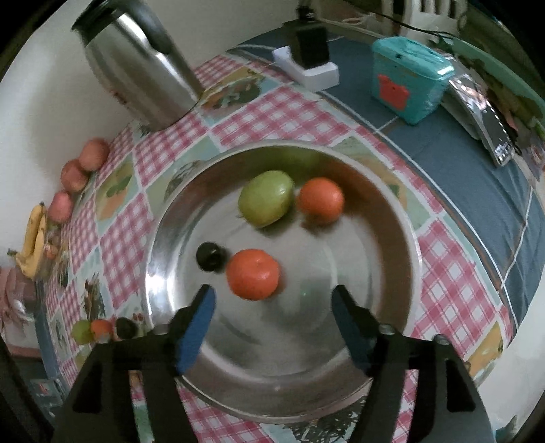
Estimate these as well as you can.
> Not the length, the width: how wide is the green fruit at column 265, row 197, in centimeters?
5.0
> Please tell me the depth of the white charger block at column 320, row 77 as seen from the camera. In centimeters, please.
20.7
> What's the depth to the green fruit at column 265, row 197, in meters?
0.161
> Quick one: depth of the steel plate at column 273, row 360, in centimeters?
15.6
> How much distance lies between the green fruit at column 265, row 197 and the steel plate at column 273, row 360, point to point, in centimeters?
13.7
